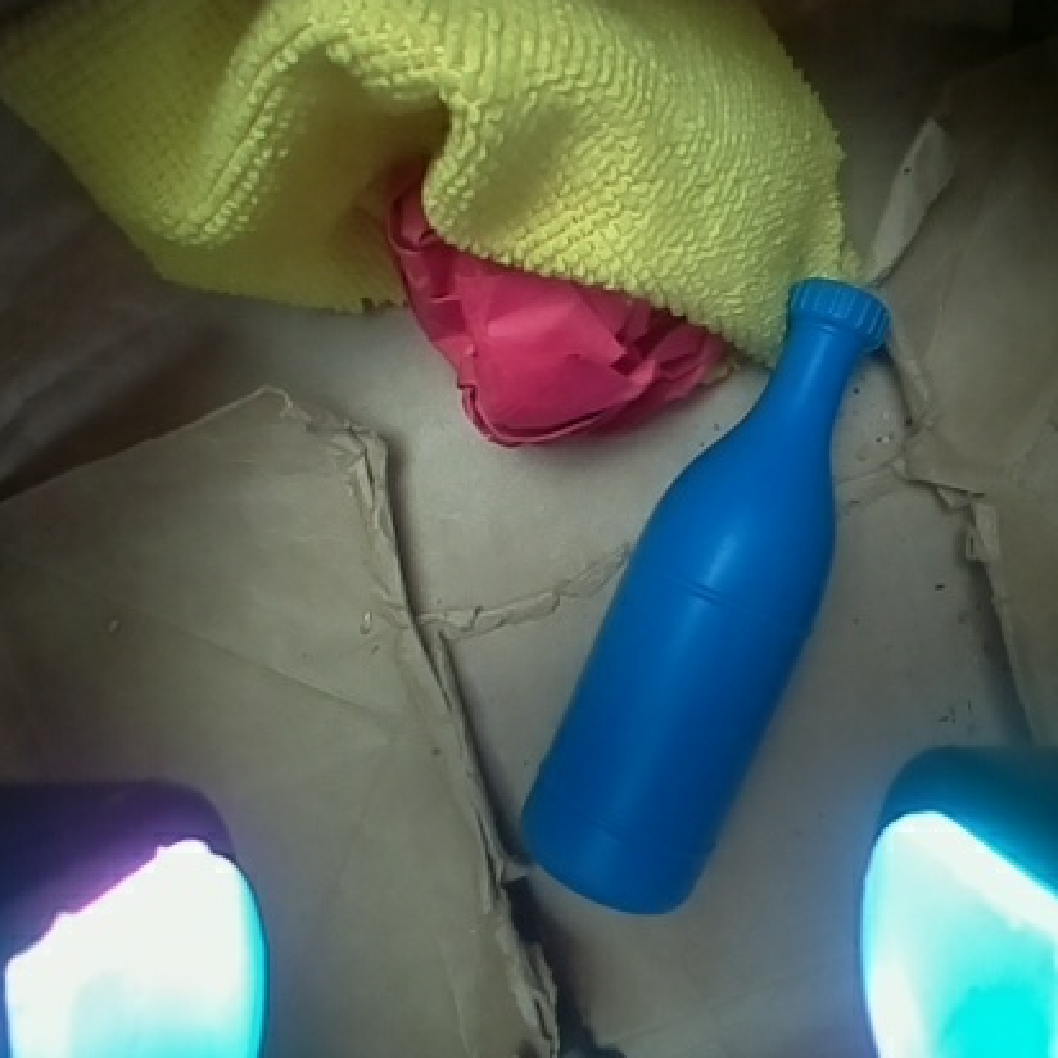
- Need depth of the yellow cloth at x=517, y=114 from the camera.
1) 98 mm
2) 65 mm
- 1)
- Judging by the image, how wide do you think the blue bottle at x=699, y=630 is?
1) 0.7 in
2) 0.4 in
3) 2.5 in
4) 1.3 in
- 4)
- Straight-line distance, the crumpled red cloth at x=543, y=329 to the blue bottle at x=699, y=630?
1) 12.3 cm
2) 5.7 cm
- 2)
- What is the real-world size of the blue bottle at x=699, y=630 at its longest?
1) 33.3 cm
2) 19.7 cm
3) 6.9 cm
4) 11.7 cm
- 4)
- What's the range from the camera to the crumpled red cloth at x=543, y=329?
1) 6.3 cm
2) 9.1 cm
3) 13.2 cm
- 3)
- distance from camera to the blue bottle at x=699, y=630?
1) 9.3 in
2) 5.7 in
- 2)
